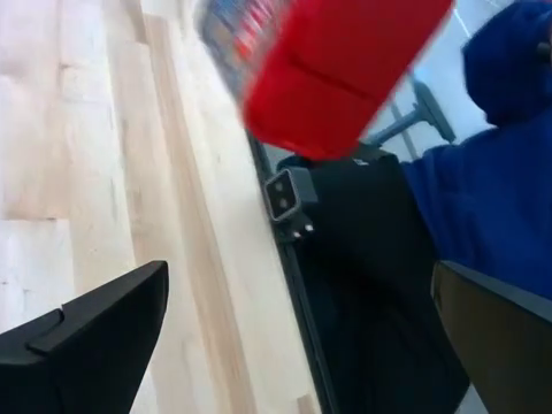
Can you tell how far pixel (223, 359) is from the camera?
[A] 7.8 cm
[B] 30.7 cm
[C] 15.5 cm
[B]
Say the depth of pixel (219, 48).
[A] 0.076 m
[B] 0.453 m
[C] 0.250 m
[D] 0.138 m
[D]
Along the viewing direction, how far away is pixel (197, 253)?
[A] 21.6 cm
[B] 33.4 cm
[B]
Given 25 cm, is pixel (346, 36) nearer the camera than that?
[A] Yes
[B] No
[A]
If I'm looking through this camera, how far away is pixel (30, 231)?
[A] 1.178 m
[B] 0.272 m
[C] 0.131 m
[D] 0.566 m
[B]
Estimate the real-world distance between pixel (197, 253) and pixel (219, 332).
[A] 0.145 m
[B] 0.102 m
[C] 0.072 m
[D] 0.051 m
[C]
